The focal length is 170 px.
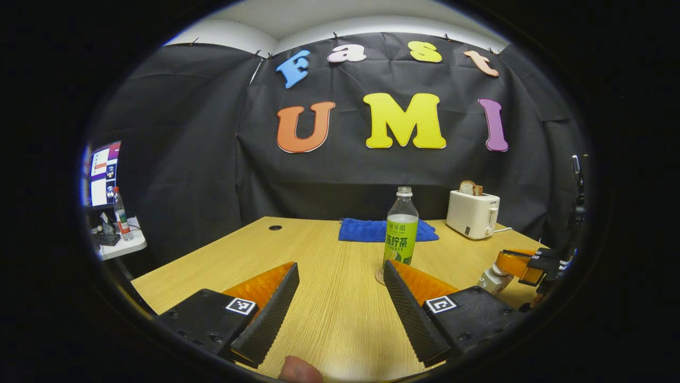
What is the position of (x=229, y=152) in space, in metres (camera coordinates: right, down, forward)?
(-0.557, -0.237, 0.693)

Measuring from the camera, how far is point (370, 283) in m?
0.276

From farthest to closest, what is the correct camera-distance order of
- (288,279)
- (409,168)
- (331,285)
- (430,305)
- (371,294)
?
(409,168) → (331,285) → (371,294) → (288,279) → (430,305)

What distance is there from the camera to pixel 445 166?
58.1cm

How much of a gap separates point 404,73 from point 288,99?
601mm

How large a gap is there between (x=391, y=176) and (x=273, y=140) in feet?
1.839

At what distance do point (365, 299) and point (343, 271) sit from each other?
3.98 inches

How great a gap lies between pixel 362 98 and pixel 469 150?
538 mm

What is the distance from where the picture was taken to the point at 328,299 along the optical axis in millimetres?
231

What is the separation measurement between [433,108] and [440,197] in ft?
1.436

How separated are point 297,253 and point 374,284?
0.718 feet

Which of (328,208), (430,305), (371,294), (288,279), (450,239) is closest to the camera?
(430,305)

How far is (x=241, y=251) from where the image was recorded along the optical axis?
377mm

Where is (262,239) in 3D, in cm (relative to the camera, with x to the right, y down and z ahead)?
(-24.5, 16.2, 47.2)

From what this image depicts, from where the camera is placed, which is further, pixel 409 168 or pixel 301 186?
pixel 301 186

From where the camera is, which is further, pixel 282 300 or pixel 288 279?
pixel 288 279

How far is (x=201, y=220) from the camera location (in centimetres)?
54.8

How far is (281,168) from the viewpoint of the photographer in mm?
707

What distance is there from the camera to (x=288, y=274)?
116 millimetres

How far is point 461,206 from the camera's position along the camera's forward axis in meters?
0.456

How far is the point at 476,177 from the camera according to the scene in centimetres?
55.8

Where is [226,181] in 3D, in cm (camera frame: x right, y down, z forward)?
(-55.2, -6.7, 68.3)

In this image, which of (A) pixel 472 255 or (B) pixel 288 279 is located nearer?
(B) pixel 288 279
